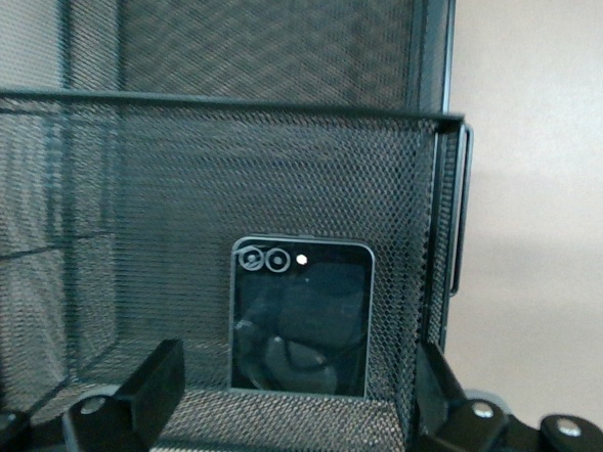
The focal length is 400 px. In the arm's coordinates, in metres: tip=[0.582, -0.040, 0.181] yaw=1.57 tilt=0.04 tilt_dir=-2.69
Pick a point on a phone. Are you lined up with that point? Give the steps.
Phone: pixel (301, 288)
Where the gripper would land: (309, 317)
Offset right in the picture ~ -0.004 m
Offset up in the picture ~ 0.016 m
Picture right, in the arm's axes = (cos(yaw), sin(yaw)) = (cos(1.57), sin(1.57)) = (0.001, 1.000)
Picture up, in the arm's axes = (-sin(yaw), cos(yaw)) = (-1.000, 0.001)
Move = offset right * picture right + offset up * picture up = -0.004 * (0.001, 1.000) + 0.016 * (-1.000, 0.001) = (-0.016, -0.004) m
Goal = tip + move = (0.582, -0.040) + (-0.016, -0.004) = (0.566, -0.044) m
Length of the move = sqrt((-0.016)**2 + (-0.004)**2) = 0.016 m
Lined up (within 0.02 m)? 0.016 < 0.02, so yes
